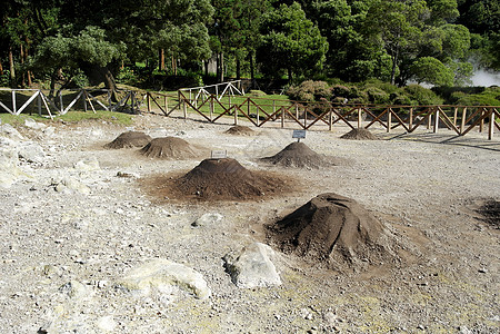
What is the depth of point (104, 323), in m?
4.039
